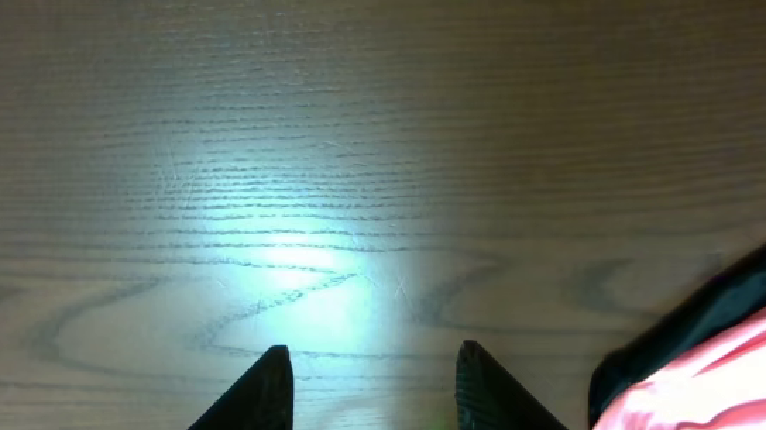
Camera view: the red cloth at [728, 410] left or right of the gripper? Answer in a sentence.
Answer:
For alignment with the red cloth, the direction of travel is right.
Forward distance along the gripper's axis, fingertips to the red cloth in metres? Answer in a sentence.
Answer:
The forward offset of the red cloth from the gripper's fingertips along the gripper's pointing direction is 0.160 m.
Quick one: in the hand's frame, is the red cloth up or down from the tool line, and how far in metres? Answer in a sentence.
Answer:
In the tool frame, the up-or-down offset from the tool line to the red cloth is 0.186 m down.
